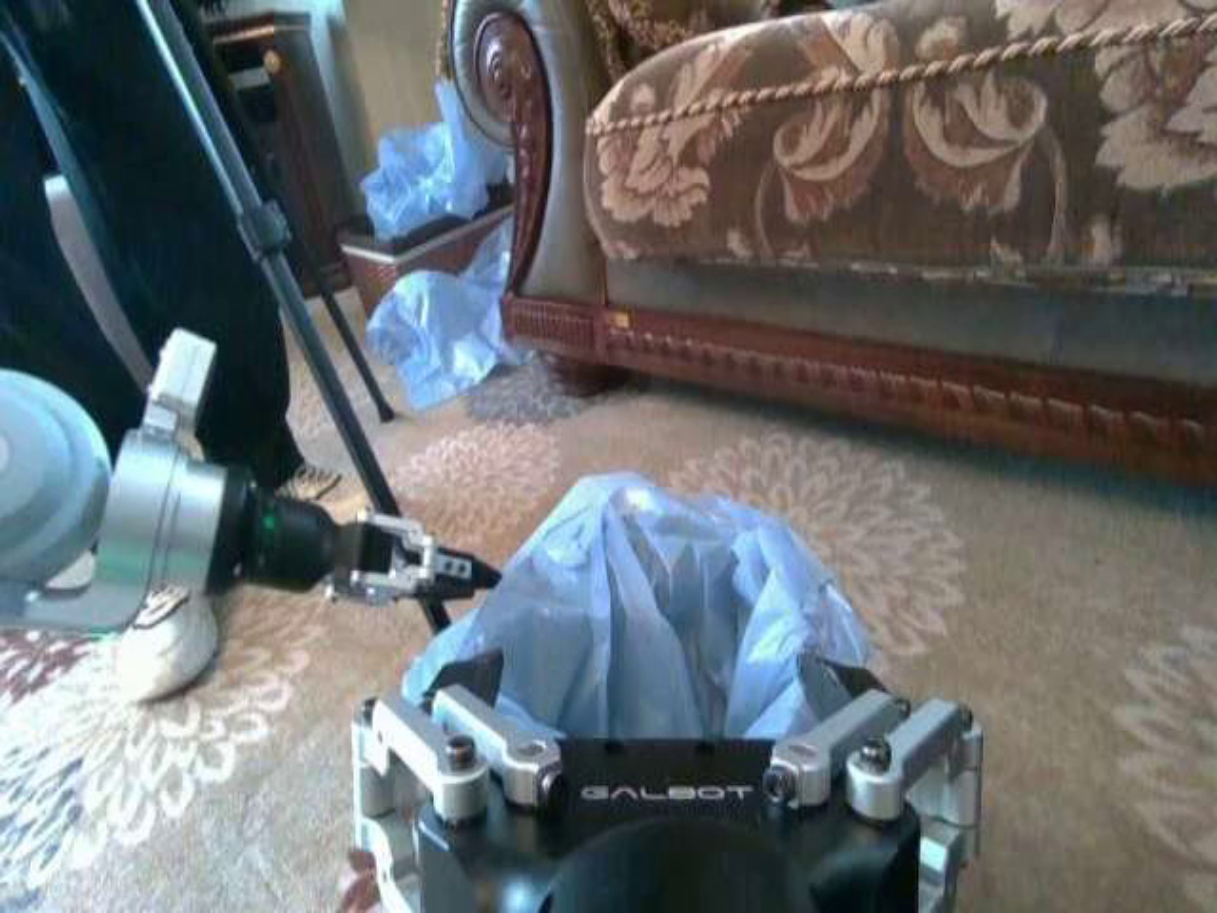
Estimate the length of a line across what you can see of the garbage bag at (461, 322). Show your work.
Actual size ≈ 26.5 cm
Opposite edges: (433, 273), (490, 372)
Size in pixels = √((490 − 433)² + (372 − 273)²) = 114 px
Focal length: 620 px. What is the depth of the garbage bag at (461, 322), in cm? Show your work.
Distance from the camera = focal length × actual size ÷ size in pixels = 620 × 26.5 ÷ 114 = 144.1 cm
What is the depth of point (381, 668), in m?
0.799
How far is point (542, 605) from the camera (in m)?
0.400
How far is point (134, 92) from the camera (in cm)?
80.6
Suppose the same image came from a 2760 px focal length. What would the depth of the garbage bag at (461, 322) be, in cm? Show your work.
Distance from the camera = focal length × actual size ÷ size in pixels = 2760 × 26.5 ÷ 114 = 641.6 cm
